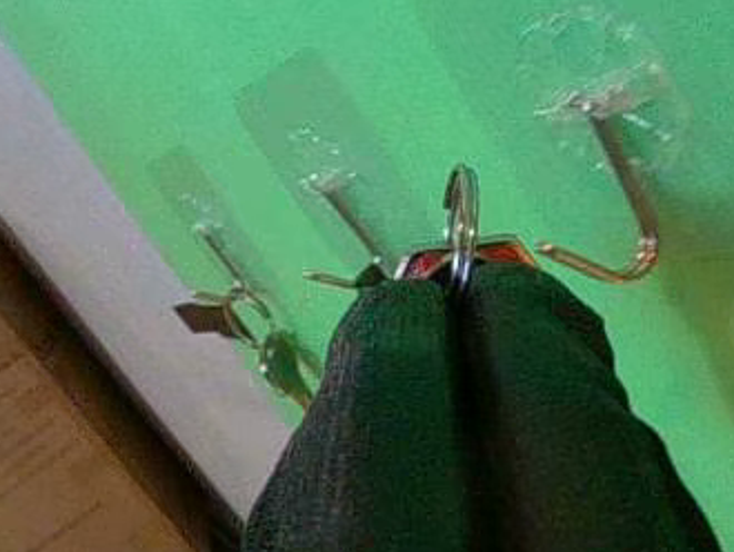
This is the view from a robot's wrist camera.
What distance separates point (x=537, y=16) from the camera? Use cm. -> 11.5 cm
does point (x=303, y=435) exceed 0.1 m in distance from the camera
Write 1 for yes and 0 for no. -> 0
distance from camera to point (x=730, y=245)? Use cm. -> 11.5 cm
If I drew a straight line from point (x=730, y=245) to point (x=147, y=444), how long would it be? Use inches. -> 30.7 in
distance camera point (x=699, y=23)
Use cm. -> 9.9 cm
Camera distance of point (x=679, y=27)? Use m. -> 0.101 m
